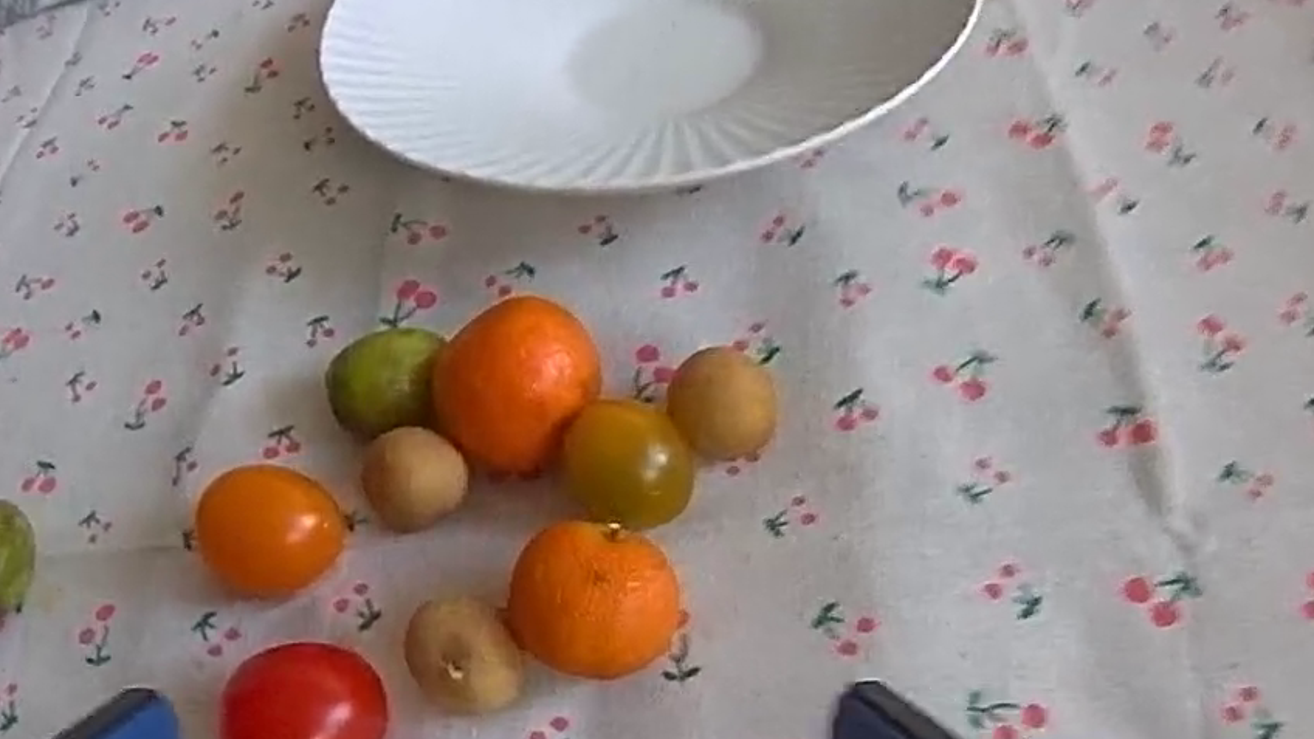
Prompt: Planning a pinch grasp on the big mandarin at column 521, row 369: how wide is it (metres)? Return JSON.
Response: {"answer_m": 0.036}

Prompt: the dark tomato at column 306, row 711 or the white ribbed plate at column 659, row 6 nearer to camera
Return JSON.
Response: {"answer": "dark tomato"}

